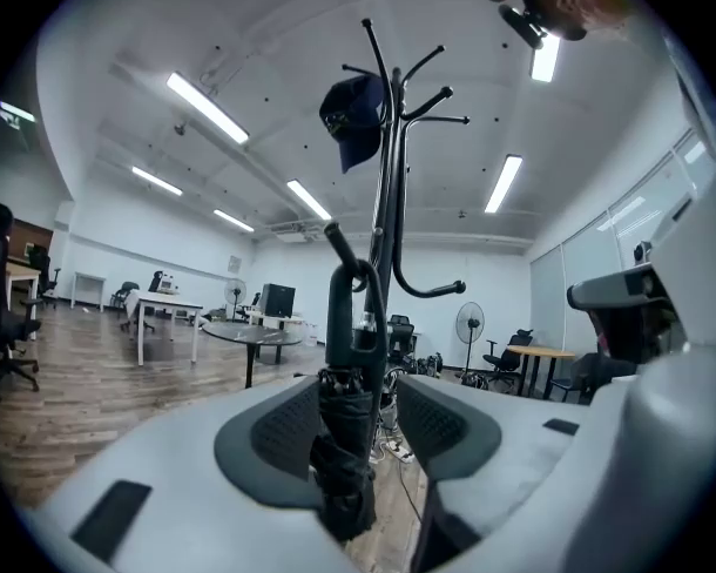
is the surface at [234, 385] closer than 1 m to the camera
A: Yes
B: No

B

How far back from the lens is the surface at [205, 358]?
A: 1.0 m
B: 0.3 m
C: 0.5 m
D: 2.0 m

D

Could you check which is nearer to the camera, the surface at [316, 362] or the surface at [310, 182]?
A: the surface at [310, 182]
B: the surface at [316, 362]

B

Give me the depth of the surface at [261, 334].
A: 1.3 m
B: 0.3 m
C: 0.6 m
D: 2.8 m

A

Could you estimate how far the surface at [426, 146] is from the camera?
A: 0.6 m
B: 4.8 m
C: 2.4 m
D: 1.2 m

C

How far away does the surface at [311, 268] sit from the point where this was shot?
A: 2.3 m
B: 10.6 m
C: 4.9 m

C

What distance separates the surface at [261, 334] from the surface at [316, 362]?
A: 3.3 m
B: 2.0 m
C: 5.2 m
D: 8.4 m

B

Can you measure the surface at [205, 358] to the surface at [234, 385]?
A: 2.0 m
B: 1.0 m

B

